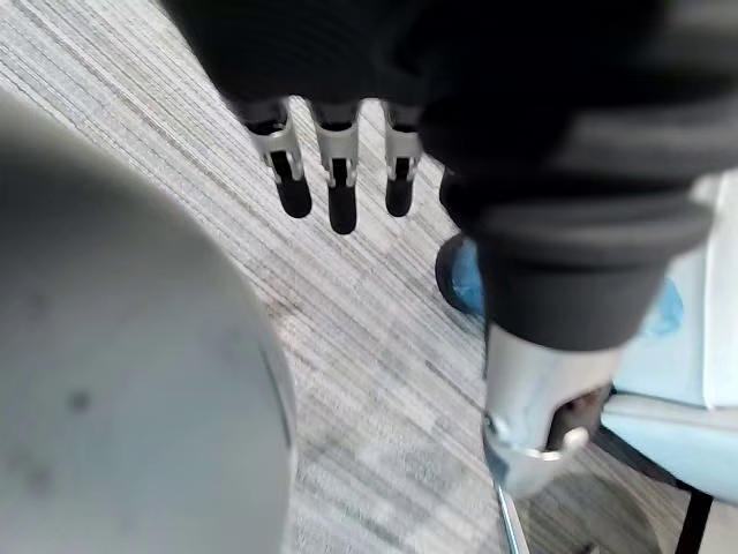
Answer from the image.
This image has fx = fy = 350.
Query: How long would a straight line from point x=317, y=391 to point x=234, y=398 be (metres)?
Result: Straight line: 0.372 metres.
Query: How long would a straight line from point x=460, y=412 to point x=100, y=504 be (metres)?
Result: Straight line: 0.608 metres.
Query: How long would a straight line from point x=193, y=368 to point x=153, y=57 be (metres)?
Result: Straight line: 0.570 metres.
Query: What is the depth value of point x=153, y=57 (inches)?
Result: 20.4 inches or so.
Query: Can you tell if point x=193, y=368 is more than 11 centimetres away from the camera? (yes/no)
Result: Yes
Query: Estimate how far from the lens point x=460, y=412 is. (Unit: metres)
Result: Point x=460, y=412 sits about 0.659 metres away.
